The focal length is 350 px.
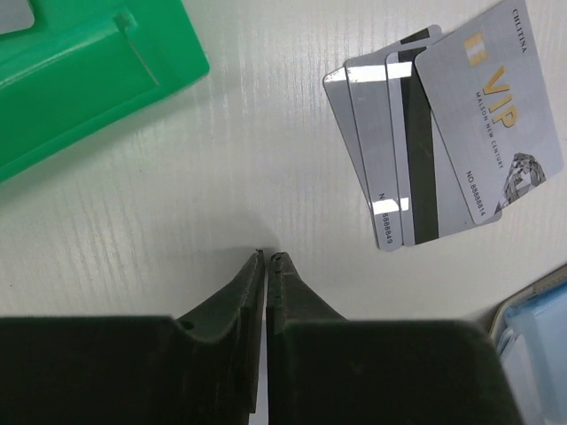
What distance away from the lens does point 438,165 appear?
6.14 inches

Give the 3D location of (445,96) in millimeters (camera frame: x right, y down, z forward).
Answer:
(68, -51, 147)

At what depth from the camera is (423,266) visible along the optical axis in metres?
0.171

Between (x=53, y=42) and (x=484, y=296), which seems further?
(x=484, y=296)

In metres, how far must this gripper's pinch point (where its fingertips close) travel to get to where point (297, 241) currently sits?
0.014

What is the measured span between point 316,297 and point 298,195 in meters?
0.062

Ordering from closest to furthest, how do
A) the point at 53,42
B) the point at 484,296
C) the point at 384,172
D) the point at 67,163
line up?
the point at 53,42 < the point at 67,163 < the point at 384,172 < the point at 484,296

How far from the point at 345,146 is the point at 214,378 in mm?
110

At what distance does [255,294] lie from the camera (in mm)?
117

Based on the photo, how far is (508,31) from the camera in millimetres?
144

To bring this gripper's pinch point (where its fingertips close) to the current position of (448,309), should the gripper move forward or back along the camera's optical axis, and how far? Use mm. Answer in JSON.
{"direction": "forward", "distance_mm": 33}

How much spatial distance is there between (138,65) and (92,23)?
1.3 centimetres

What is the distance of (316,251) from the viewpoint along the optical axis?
0.156 m

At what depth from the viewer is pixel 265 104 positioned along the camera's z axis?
0.438 ft

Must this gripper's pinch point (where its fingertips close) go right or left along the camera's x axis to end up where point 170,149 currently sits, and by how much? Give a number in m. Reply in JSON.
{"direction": "left", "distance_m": 0.037}

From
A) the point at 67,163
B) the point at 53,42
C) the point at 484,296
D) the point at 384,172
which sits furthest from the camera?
the point at 484,296

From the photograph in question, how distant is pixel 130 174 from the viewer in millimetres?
131

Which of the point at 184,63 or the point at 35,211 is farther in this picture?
the point at 35,211

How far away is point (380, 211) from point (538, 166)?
84 millimetres

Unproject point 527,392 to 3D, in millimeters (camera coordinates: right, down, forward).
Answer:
(139, 101, 198)

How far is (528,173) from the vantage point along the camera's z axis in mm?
167

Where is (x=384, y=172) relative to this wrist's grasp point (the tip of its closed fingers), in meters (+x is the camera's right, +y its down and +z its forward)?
(0.049, -0.038, 0.002)

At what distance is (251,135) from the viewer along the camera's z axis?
136 millimetres

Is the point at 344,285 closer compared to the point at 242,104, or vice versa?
the point at 242,104

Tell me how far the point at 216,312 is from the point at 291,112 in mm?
85

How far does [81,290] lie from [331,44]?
139 millimetres

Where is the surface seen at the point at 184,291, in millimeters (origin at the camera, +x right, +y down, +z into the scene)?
(-43, 32, 149)
